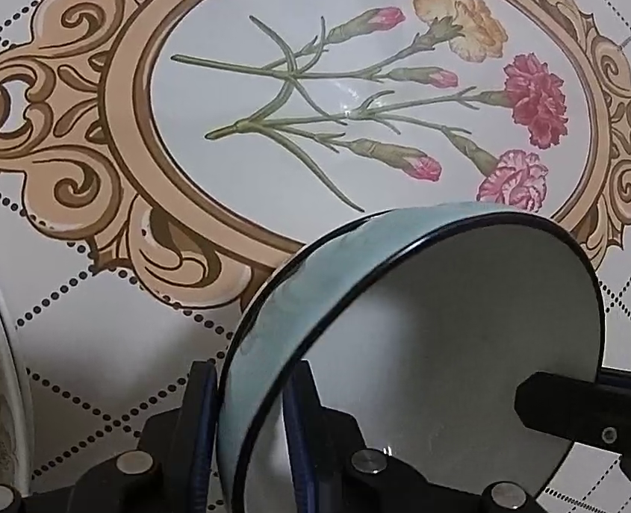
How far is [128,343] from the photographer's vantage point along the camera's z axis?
0.522 feet

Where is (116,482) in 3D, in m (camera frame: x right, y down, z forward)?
(-0.033, 0.039, 0.066)

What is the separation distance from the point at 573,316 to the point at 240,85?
14.1 cm

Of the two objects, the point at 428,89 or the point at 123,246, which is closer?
the point at 123,246

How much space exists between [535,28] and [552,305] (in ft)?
0.518

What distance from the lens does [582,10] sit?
20.5 cm

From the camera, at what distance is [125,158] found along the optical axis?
0.509ft

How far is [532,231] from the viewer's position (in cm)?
11.1

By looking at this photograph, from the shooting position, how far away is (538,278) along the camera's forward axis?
0.118m

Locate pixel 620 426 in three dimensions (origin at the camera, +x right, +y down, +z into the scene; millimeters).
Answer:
(87, 46, 99)

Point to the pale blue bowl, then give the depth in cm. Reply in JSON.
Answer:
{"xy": [399, 387], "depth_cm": 14.4}

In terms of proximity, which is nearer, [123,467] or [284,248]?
[123,467]

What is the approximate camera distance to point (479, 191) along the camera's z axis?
19.0cm

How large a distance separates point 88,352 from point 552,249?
0.162 meters

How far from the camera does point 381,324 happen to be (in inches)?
5.52

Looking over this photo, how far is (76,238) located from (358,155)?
113mm

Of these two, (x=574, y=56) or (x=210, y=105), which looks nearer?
(x=210, y=105)

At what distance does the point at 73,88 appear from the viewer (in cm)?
14.8
